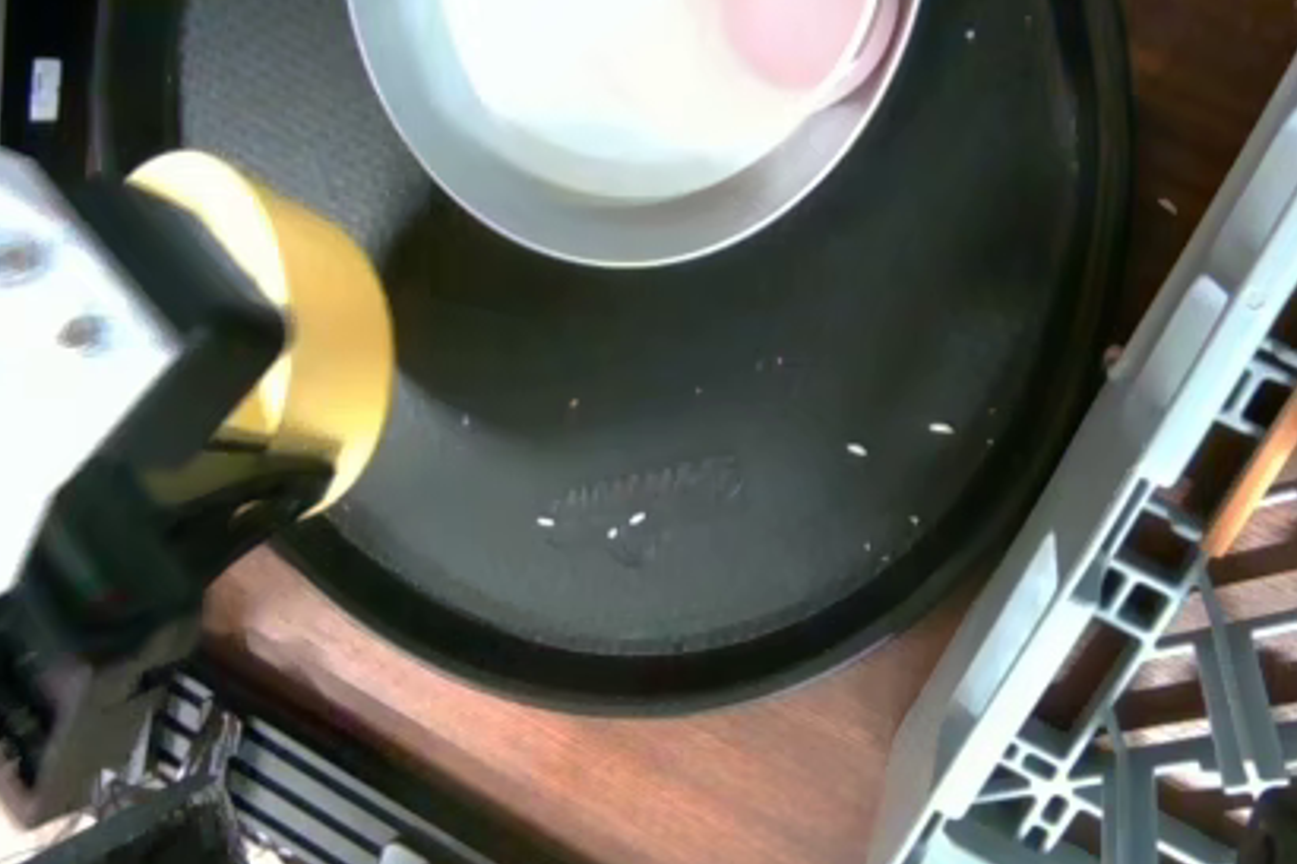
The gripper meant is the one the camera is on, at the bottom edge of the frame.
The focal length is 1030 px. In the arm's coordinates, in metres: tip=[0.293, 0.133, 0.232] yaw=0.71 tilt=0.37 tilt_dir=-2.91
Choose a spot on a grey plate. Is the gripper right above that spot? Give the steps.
Grey plate: pixel (618, 235)
Spot straight below the gripper: (984, 380)
Offset right in the image ≈ -0.117 m
Offset up in the image ≈ 0.042 m
Image right, in the arm's axes = (cos(yaw), sin(yaw)) = (cos(0.71), sin(0.71)) = (0.758, 0.652)
Image up, in the arm's axes = (-sin(yaw), cos(yaw)) = (-0.652, 0.758)
Move = offset right · image right + offset up · image up = -0.117 · (0.758, 0.652) + 0.042 · (-0.652, 0.758) = (-0.116, -0.044) m
Goal = tip + move = (0.293, 0.133) + (-0.116, -0.044) = (0.177, 0.089) m
Distance to move = √((-0.116)² + (-0.044)²) = 0.124 m
Lined up (within 0.02 m)? 0.124 ≥ 0.02, so no
